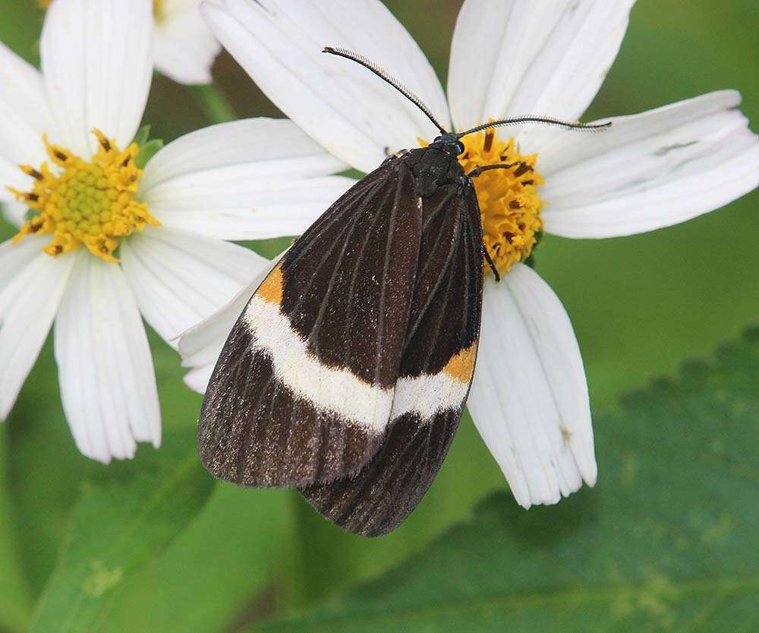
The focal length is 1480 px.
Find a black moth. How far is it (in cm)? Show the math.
Position in the image: (361, 344)
Edge pixels: (297, 485), (452, 135)
Size in pixels = sqrt((452 - 297)^2 + (485 - 135)^2) = 383 px
Actual size ≈ 2.2 cm
Depth = focal length * actual size / size in pixels = 1480 * 2.2 / 383 = 8.5 cm
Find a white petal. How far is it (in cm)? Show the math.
Position in the image: (531, 391)
Edge pixels: (513, 268), (549, 501)
Size in pixels = sqrt((549 - 513)^2 + (501 - 268)^2) = 236 px
Actual size ≈ 1.5 cm
Depth = focal length * actual size / size in pixels = 1480 * 1.5 / 236 = 9.4 cm
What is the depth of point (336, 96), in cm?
9.3
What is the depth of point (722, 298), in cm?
12.7
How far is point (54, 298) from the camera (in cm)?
9.7
